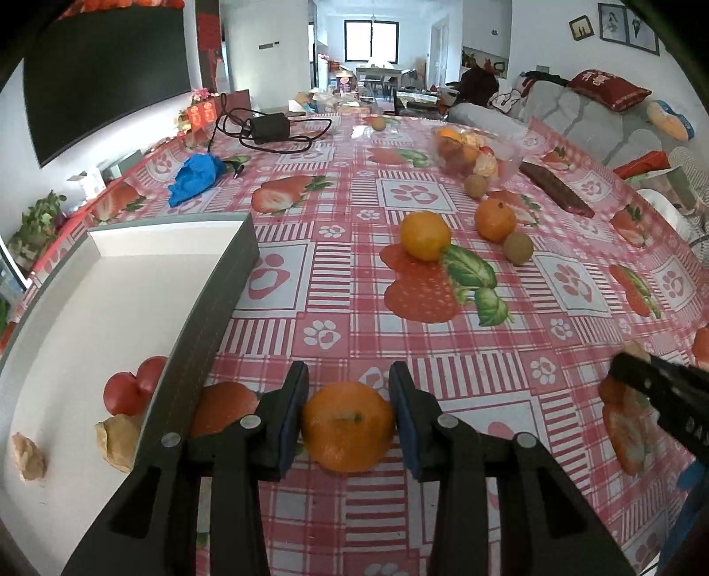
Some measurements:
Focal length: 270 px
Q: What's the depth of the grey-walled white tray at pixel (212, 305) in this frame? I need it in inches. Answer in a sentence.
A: The grey-walled white tray at pixel (212, 305) lies at roughly 5.0 inches from the camera.
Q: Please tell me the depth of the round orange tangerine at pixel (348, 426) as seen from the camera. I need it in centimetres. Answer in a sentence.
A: The round orange tangerine at pixel (348, 426) sits 8.6 centimetres from the camera.
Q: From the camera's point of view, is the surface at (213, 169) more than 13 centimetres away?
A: Yes.
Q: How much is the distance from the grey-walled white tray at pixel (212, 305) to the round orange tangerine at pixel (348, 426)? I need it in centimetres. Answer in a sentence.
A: As the crow flies, the grey-walled white tray at pixel (212, 305) to the round orange tangerine at pixel (348, 426) is 9.0 centimetres.
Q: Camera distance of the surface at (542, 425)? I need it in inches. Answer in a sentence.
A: From where the picture was taken, the surface at (542, 425) is about 4.0 inches away.
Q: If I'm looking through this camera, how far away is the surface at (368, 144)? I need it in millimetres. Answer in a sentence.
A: From the lens, the surface at (368, 144) is about 366 millimetres away.
